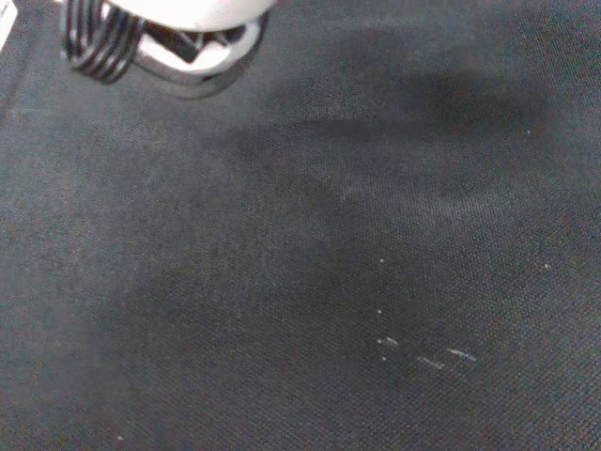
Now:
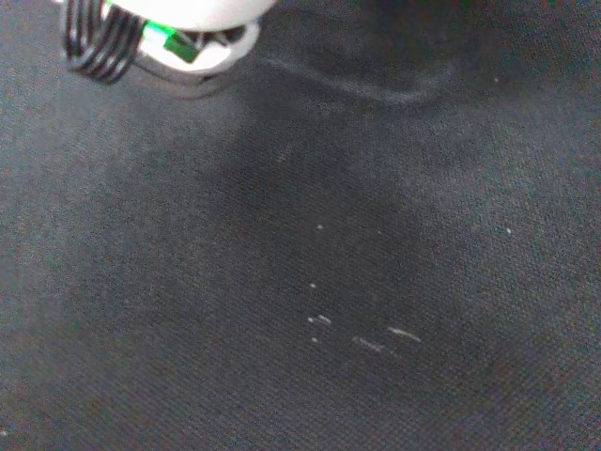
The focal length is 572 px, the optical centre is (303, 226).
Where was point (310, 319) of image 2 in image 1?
[379, 341]
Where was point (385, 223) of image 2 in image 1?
[438, 257]
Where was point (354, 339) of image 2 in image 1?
[419, 358]
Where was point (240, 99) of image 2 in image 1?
[301, 145]
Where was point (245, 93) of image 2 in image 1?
[305, 140]
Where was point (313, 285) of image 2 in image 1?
[379, 311]
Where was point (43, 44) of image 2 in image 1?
[116, 91]
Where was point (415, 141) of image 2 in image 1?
[460, 186]
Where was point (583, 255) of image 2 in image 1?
out of view
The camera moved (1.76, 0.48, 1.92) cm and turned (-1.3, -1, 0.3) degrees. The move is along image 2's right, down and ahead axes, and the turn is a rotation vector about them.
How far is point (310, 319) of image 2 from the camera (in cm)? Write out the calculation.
In image 1: (379, 341)
Lens distortion: small
Without the rotation = (379, 341) rotated by (1.3, 1, -0.3) degrees = (389, 327)
Disparity in x = 389 − 310 = 79 px
Pixels from centre = 389 − 303 = 86 px
Depth = (focal length × move right − pixels from centre × move ahead) ÷ disparity = (572 × 1.76 − 86 × 1.92) ÷ 79 = (1006.72 − 165.12) ÷ 79 = 841.6 ÷ 79 = 10.7 cm
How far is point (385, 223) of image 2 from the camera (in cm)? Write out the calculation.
In image 1: (438, 257)
Lens distortion: small
Without the rotation = (438, 257) rotated by (1.3, 1, -0.3) degrees = (449, 243)
Disparity in x = 449 − 385 = 64 px
Pixels from centre = 449 − 303 = 146 px
Depth = (focal length × move right − pixels from centre × move ahead) ÷ disparity = (572 × 1.76 − 146 × 1.92) ÷ 64 = (1006.72 − 280.32) ÷ 64 = 726.4 ÷ 64 = 11.3 cm
